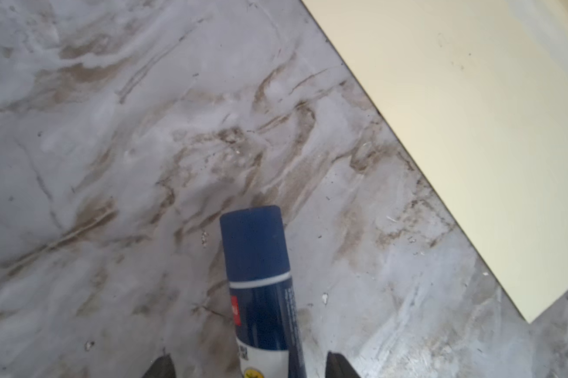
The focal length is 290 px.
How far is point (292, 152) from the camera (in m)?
0.136
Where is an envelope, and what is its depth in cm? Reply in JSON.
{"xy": [472, 90], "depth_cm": 14.2}
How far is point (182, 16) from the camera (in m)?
0.138
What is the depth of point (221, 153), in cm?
13.4
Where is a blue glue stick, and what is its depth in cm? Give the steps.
Location: (260, 294)
Opposite edges: (235, 337), (298, 328)
Size in the image = sqrt((298 - 235)^2 + (337 - 328)^2) = 64 px
Physical size ≈ 2.3 cm
Depth = focal length * physical size / size in the image = 290 * 2.3 / 64 = 10.4 cm
